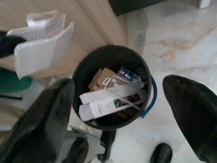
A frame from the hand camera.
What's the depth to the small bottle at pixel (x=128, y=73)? 23.1 inches.
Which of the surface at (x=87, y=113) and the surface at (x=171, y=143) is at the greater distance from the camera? The surface at (x=171, y=143).
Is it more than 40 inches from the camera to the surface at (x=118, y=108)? No.
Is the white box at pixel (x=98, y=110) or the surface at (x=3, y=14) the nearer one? The surface at (x=3, y=14).
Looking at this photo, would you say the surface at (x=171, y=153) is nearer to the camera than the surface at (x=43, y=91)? No.
